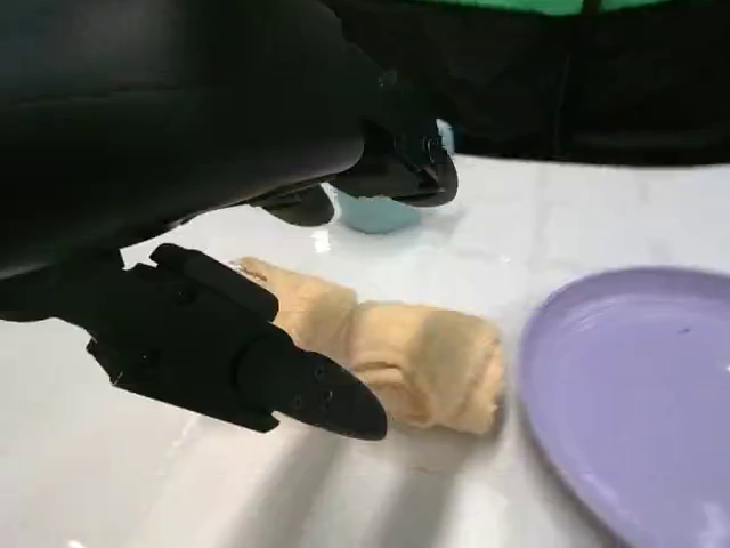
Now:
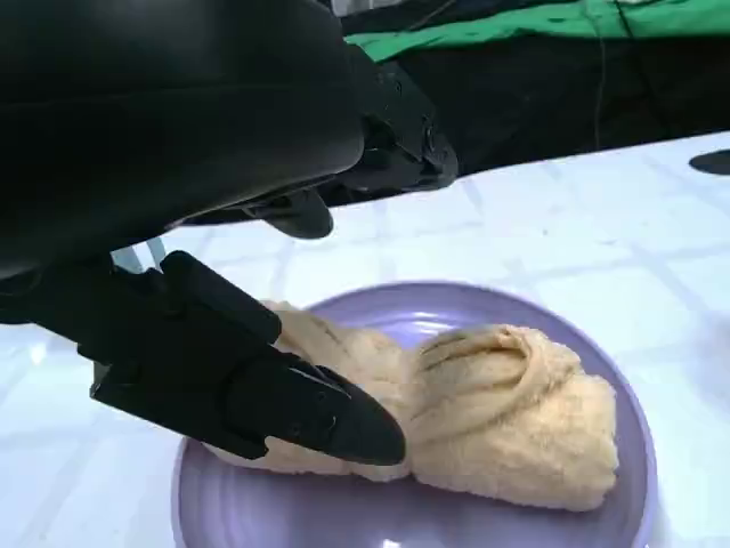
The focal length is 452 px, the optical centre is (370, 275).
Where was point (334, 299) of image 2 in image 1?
[612, 278]
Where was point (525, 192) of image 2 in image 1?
out of view
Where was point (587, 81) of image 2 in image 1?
out of view
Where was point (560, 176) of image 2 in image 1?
out of view
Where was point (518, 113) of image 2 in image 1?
out of view
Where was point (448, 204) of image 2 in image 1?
[703, 204]
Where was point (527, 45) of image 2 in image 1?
out of view
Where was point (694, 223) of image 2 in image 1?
out of view
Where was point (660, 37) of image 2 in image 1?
out of view
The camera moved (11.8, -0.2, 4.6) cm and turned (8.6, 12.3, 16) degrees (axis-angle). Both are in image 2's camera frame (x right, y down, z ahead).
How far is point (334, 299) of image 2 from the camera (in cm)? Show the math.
Match in image 1: (612, 278)
Lens distortion: small
With the camera's turn undone = (612, 278) rotated by (-8.6, -12.3, -16) degrees = (501, 294)
Shift in x = 501 - 334 = 167 px
Pixels from centre = 501 - 370 = 131 px
Depth = (focal length × move right - pixels from centre × move ahead) / shift = (452 × 11.8 - 131 × 4.6) / 167 = (5333.6 - 602.6) / 167 = 4731 / 167 = 28.3 cm
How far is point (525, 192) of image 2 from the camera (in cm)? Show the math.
Match in image 1: out of view, so can't triangulate
Depth by eye ≈ 42.2 cm
